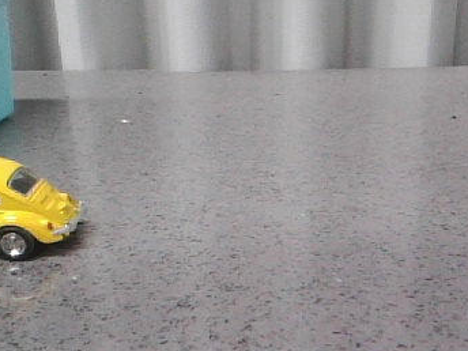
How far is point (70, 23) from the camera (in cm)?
71.4
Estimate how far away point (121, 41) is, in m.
0.755
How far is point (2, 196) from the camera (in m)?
0.302
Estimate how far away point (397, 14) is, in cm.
71.4
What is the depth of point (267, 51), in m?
0.793
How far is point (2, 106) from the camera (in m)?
0.523
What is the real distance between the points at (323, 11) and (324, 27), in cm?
1.7
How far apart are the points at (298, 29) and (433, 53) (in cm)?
14.8
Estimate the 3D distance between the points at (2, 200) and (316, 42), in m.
0.484
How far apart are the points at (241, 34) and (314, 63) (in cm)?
10.6
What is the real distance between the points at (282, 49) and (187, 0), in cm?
11.3
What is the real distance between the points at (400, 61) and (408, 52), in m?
0.013
